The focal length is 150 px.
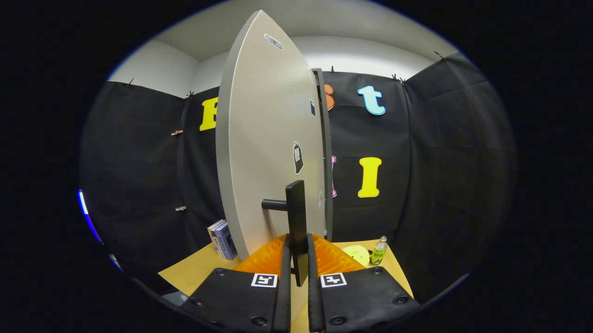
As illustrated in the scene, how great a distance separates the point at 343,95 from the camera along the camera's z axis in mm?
843

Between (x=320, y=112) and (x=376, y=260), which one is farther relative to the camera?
(x=376, y=260)

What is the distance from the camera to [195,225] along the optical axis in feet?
2.986

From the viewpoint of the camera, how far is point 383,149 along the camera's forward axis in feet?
2.873

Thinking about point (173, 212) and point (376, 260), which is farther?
point (173, 212)

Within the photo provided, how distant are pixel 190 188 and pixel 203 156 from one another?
0.308 meters

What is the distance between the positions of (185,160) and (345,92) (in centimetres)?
127.1

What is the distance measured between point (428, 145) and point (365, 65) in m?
0.829

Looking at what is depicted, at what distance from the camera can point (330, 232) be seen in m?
0.451

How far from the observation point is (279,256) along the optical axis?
94mm

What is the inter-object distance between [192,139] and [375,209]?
1.445 meters

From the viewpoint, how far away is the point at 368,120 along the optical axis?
856 mm

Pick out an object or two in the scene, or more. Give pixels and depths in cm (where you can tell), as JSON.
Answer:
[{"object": "bottle", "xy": [378, 251], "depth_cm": 50.7}, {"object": "shoe cabinet door", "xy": [268, 152]}, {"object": "wooden table", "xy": [194, 273]}, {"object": "white wall", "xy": [157, 64]}]

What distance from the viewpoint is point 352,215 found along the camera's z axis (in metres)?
0.950

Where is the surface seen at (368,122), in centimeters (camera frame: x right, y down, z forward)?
(43.4, -37.1, 85.9)

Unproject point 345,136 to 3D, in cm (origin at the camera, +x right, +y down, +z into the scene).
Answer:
(27.7, -25.8, 88.6)

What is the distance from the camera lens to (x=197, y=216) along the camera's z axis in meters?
0.923
